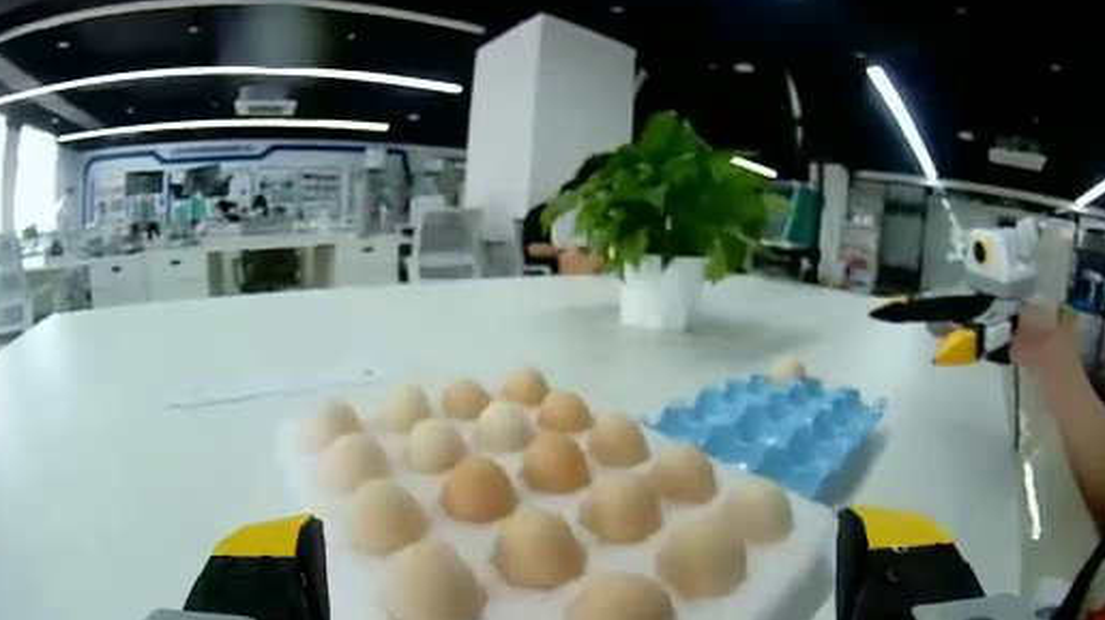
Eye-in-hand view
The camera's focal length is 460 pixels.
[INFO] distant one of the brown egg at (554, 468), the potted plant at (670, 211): potted plant
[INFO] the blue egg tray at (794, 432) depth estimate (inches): 12.1
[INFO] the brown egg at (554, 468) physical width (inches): 1.4
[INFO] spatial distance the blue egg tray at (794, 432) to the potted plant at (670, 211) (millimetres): 399
